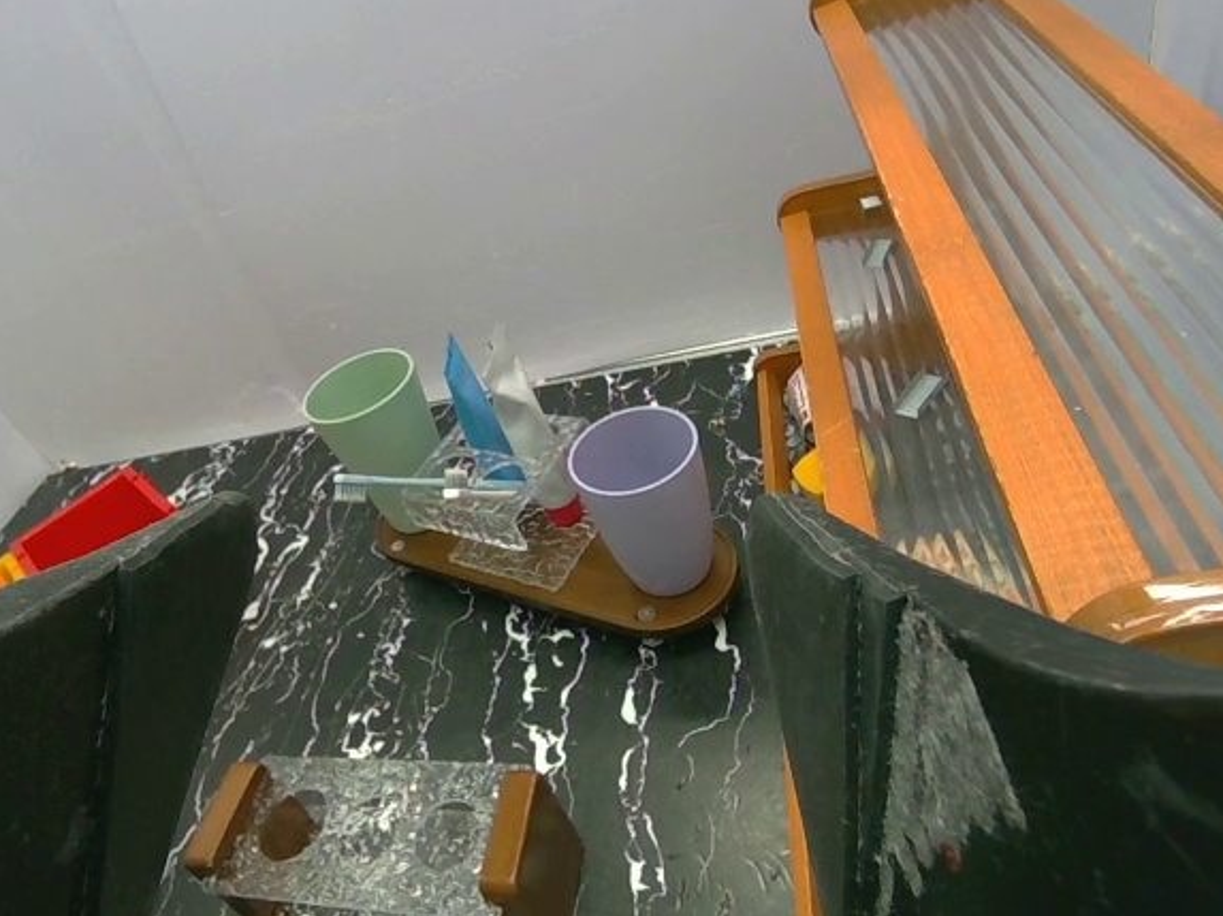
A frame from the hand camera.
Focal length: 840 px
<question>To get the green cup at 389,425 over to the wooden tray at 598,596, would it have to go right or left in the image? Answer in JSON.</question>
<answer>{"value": "right"}</answer>
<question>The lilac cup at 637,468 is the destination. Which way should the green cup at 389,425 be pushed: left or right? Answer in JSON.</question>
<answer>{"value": "right"}</answer>
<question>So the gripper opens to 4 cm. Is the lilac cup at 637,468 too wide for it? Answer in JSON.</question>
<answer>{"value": true}</answer>
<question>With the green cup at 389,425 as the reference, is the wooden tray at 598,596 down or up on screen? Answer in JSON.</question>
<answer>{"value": "down"}</answer>
